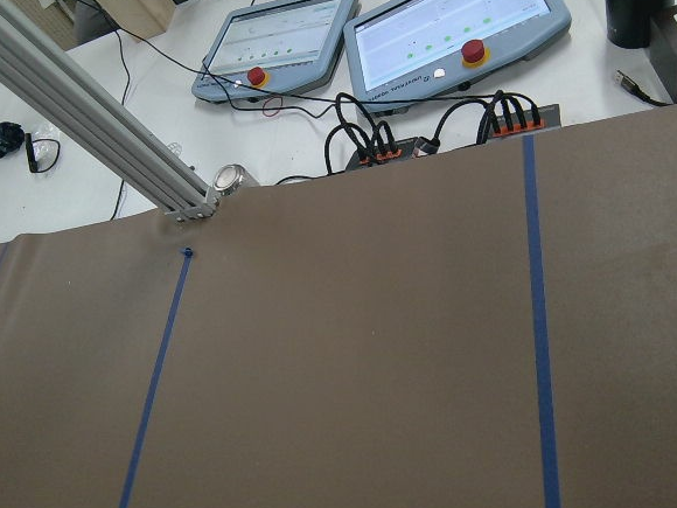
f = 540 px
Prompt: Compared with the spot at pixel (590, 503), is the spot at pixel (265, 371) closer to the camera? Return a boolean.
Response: False

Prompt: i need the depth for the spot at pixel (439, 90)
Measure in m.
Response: 0.716 meters.

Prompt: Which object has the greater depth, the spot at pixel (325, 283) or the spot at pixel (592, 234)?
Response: The spot at pixel (325, 283).

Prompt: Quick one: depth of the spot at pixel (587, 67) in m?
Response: 0.656 meters.

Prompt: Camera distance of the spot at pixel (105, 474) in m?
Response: 0.557 meters.

